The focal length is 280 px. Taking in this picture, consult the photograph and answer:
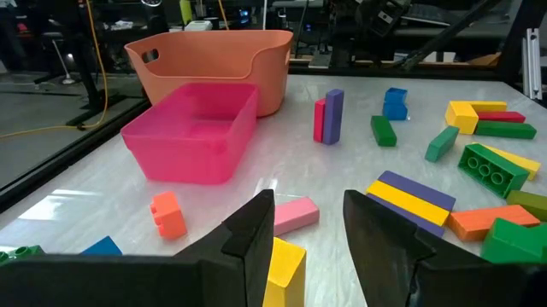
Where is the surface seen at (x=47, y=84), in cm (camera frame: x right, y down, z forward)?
(-281.8, -88.5, 337.4)

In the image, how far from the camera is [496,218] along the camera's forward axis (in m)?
0.237

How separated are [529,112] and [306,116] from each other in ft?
1.276

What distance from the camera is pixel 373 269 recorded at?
0.078 m

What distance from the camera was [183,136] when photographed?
0.433 metres

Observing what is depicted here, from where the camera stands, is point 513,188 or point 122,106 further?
point 122,106

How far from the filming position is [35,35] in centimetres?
204.2

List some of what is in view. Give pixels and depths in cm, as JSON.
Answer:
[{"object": "yellow cube", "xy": [286, 262], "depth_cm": 16.4}, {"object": "pink bar", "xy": [294, 212], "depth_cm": 26.6}]

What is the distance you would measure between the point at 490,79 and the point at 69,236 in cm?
81.7

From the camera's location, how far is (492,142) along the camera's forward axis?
0.393 meters

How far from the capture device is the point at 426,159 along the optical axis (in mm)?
362

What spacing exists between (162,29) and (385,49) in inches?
55.42

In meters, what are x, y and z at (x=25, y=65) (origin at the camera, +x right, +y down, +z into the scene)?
(-3.219, -1.174, 3.519)

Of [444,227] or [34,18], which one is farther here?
[34,18]

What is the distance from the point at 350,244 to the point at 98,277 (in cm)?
7.9

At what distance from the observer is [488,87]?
584mm

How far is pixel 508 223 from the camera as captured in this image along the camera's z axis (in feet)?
0.754
